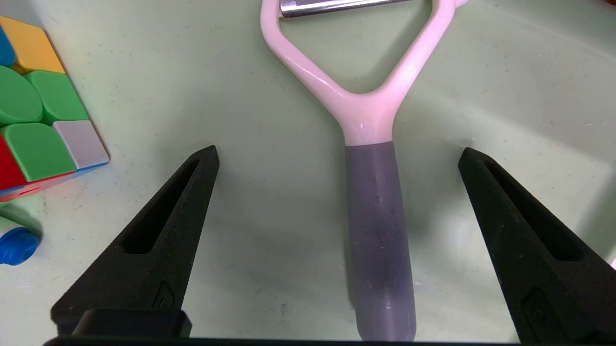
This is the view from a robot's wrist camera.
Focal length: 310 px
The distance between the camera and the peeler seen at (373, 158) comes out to 11 centimeters.
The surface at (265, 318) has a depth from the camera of 14 centimeters.
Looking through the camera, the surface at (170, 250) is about 8 centimeters away.
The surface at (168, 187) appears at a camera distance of 9 centimeters.
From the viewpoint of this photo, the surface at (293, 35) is 11 centimeters away.
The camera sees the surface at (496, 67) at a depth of 11 centimeters.
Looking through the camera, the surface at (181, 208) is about 8 centimeters away.
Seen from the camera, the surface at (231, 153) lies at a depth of 12 centimeters.
